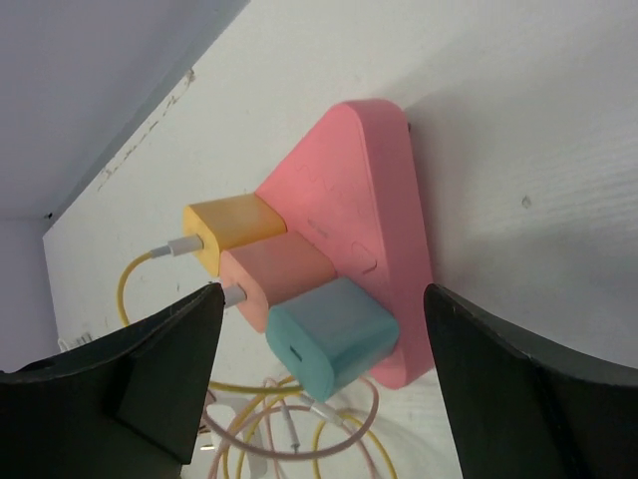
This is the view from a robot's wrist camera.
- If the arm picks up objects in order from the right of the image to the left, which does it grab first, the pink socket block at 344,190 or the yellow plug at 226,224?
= the pink socket block
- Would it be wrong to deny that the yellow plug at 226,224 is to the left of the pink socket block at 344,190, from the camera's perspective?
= yes
